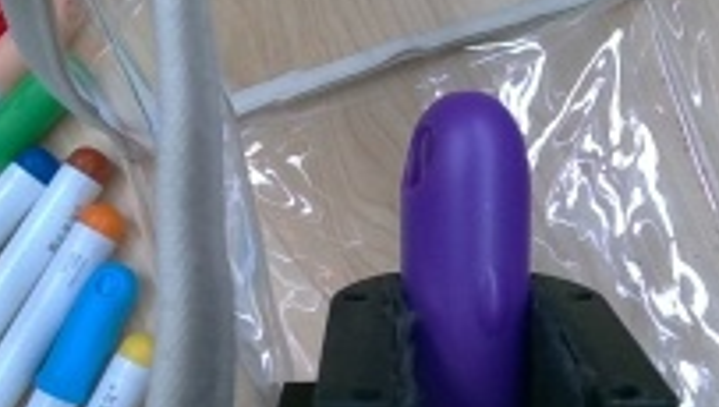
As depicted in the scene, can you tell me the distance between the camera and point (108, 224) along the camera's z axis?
0.856 feet

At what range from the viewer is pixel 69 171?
26.4 centimetres

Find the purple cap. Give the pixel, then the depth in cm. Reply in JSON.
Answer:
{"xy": [465, 267], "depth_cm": 9.5}

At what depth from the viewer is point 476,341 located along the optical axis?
9.2 cm

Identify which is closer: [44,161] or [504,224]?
[504,224]

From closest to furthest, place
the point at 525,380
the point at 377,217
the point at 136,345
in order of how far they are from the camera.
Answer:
1. the point at 525,380
2. the point at 136,345
3. the point at 377,217

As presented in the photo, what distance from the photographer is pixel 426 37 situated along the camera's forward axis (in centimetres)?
28.4

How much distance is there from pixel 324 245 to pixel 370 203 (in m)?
0.022

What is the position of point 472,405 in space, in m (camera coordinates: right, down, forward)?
(0.014, 0.024, 0.091)

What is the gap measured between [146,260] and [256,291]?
0.040 m

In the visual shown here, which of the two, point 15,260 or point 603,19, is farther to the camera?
point 603,19

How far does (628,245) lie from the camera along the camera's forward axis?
0.876 ft

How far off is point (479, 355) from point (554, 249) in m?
0.183

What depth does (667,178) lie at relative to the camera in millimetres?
273

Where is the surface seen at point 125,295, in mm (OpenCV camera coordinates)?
(-77, 31, 256)

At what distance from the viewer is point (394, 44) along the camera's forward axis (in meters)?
0.284

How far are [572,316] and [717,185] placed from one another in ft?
0.687

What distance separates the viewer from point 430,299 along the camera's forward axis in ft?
0.312
